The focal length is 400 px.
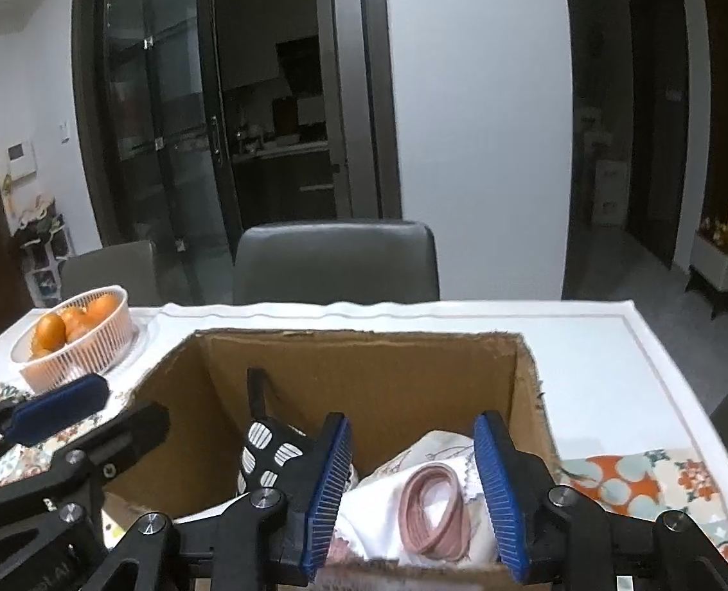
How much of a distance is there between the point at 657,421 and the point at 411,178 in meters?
1.12

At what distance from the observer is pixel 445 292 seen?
1449mm

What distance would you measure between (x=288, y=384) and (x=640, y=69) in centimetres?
343.5

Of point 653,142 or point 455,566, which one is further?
point 653,142

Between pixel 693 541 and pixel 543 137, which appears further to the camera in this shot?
pixel 543 137

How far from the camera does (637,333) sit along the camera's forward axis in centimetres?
43.4

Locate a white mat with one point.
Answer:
(598,344)

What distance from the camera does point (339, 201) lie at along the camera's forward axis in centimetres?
163.9

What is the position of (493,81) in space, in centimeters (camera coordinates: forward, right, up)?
(107.3, 38.8, 68.6)

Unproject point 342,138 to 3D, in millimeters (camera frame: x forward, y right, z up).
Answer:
(1469, -96, 614)

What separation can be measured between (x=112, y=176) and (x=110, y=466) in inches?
82.12

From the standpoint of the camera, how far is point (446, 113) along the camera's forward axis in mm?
1159

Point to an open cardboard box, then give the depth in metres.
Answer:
(367, 363), 0.245 metres

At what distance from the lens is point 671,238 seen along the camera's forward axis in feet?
6.79

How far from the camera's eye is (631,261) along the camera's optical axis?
7.476ft

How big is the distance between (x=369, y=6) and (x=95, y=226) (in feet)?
5.33

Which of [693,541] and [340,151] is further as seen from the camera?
[340,151]

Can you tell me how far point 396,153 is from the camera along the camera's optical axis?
1.27 m

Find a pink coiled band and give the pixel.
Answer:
[438,507]

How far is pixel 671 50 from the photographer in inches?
64.86
